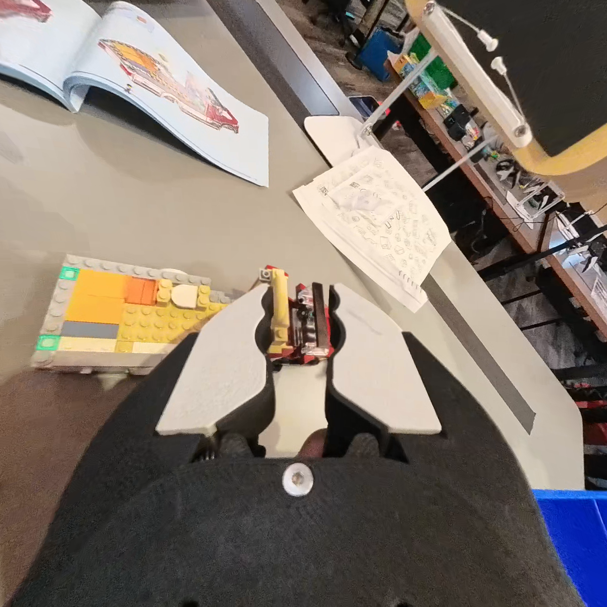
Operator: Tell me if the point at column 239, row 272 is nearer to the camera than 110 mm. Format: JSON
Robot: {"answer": false}
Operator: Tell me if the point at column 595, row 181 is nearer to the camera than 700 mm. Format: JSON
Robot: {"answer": false}
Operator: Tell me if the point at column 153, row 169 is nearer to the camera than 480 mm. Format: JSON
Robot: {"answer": true}
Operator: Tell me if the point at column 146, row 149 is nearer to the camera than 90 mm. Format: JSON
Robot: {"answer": false}
